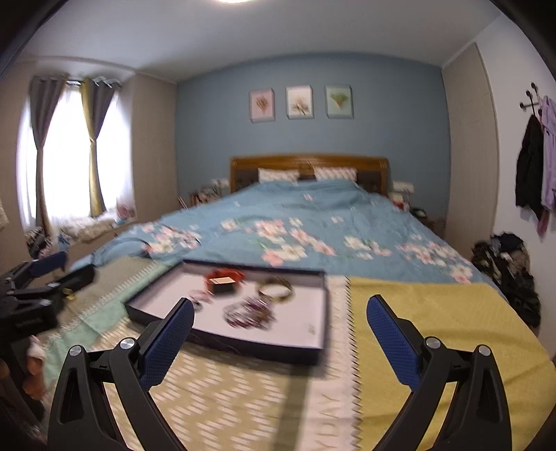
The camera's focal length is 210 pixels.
Prompt: How far back from the lens is the point at <391, 306> (centimeters)? Round it.
Response: ~30 cm

Prompt: Verify: the point at <387, 169> has smaller depth from the camera than the point at <367, 218>.
Response: no

Prompt: what depth is the point at <361, 360> at
[centimeters] Round it.
Response: ~21 cm

Prompt: From the camera's point of view, which is nearer: the point at <301, 309> or the point at <320, 195>?
Response: the point at <301, 309>

Prompt: Estimate the camera's range to the point at <203, 408>. [centimeters] Round it.
Response: ~15 cm

Prompt: Estimate how far the point at <361, 360> lies from the point at <367, 218> in the physical scene. [centimeters] Round it.
Response: ~112 cm

